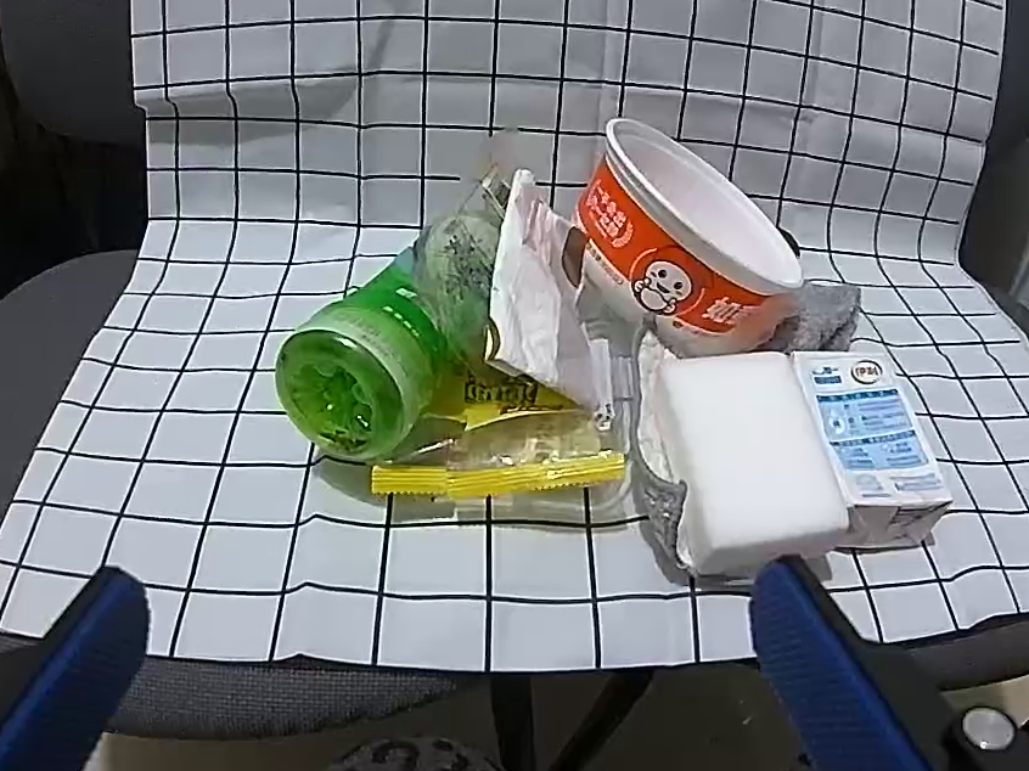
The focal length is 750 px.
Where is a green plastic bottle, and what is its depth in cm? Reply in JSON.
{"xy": [359, 367], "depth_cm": 31.8}
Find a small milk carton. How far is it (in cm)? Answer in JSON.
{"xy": [892, 483], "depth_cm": 32.3}
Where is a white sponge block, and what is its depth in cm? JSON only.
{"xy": [737, 422], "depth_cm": 33.3}
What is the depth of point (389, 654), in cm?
30.5
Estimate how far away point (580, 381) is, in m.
0.377
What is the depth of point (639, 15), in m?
0.481
